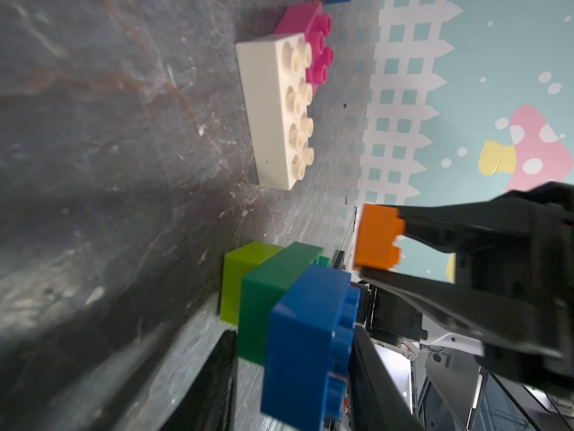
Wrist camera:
The distance between the lens and point (462,269) is 18.0 cm.
The distance between the lens and point (495,40) is 45.6 cm.
The distance between the lens and point (30,310) is 5.2 cm.
The distance between the lens and point (568,116) is 44.9 cm.
The distance between the lens and point (327,162) is 28.1 cm.
The distance between the lens and point (387,168) is 61.1 cm.
